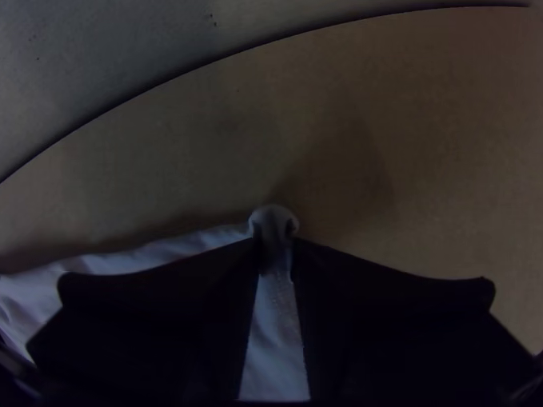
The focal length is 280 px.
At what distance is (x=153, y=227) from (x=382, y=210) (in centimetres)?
10.4

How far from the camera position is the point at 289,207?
0.384ft

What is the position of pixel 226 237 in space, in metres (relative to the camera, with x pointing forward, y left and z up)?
(0.113, 0.019, -0.014)

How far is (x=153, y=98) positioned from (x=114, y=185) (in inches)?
1.98

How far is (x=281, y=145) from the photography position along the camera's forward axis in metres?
0.119

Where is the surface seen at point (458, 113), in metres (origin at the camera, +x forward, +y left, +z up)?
(0.111, -0.096, 0.044)

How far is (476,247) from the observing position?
10.6 cm

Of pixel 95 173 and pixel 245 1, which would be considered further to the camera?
pixel 95 173

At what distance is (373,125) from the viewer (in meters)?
0.116

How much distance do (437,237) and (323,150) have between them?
67mm

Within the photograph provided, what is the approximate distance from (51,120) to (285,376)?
0.203 meters

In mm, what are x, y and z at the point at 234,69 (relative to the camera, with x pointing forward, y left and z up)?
(125, 19, 66)

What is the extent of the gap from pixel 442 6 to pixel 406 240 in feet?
0.523

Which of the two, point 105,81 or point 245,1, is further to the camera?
point 105,81

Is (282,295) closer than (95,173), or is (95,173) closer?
(282,295)

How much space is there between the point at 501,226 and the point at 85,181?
0.225 metres

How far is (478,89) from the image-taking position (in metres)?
0.110

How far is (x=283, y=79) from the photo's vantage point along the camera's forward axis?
0.399 feet

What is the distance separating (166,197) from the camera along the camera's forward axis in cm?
12.3

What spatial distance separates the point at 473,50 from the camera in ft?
0.367

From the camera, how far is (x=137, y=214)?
0.124 metres
